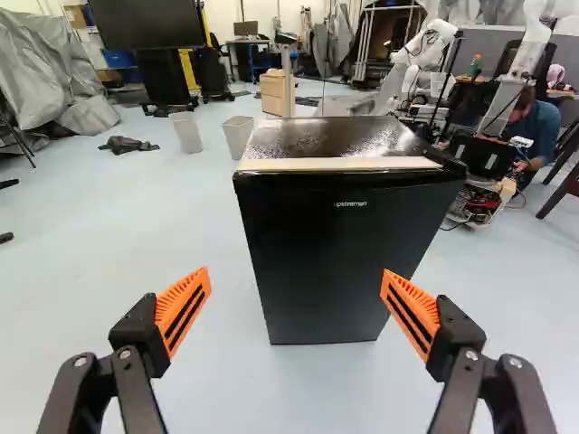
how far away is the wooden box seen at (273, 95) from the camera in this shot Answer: Approximately 11.3 feet.
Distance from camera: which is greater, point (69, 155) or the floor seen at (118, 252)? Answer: Point (69, 155) is further away.
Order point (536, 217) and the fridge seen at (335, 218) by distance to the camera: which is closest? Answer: The fridge seen at (335, 218) is nearer.
